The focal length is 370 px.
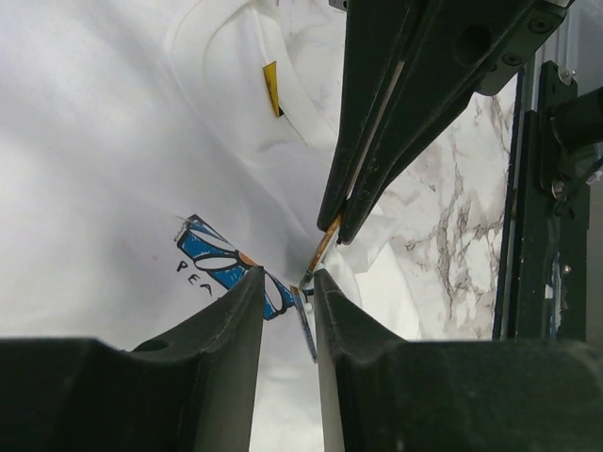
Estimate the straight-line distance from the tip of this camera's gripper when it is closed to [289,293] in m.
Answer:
0.13

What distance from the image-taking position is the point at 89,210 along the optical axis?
0.23 metres

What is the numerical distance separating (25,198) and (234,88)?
15.8cm

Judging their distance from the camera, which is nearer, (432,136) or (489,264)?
(432,136)

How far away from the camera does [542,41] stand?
4.46 inches

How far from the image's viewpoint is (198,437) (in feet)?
0.21

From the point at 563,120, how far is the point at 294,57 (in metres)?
0.36

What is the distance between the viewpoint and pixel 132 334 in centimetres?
22.5

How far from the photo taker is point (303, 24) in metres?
0.33

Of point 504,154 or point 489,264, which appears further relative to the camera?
point 504,154

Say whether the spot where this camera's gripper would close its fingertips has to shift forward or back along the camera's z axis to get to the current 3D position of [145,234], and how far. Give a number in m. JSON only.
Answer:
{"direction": "forward", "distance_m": 0.088}

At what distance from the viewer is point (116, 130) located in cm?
24.0

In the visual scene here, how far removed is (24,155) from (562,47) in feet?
2.18

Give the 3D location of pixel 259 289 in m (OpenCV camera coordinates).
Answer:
(-0.016, 0.021, 0.130)

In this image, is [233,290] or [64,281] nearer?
[233,290]

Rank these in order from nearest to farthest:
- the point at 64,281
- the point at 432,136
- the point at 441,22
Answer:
the point at 441,22, the point at 432,136, the point at 64,281

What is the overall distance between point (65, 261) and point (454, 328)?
322mm

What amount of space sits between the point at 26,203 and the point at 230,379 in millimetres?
200

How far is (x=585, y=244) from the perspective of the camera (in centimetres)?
47.3

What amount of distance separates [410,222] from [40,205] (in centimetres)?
28.5

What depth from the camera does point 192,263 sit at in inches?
9.77

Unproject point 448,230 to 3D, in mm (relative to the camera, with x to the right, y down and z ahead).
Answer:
(143, 0, 366)

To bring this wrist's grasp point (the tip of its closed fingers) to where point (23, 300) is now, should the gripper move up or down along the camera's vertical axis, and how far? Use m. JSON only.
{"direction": "down", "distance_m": 0.020}

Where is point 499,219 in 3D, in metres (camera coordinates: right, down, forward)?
(0.217, -0.012, 0.407)

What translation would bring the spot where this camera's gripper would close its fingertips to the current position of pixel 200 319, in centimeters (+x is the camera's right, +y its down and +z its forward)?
(-2.0, 0.4, -5.6)

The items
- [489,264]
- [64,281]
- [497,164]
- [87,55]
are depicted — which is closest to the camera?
[64,281]

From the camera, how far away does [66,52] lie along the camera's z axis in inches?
9.22
